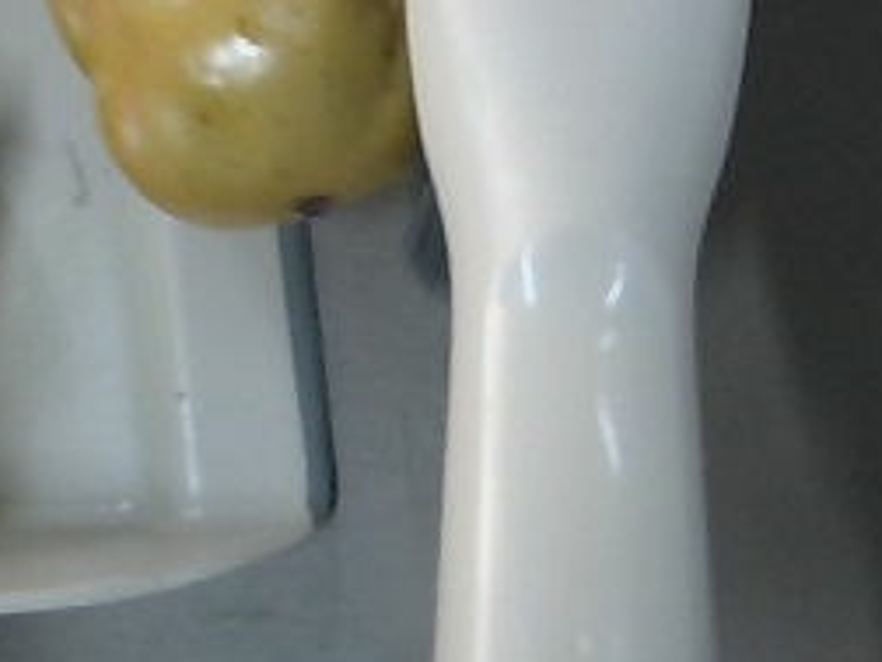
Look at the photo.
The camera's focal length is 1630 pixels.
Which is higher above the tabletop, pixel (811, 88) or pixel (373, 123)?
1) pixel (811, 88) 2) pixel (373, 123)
2

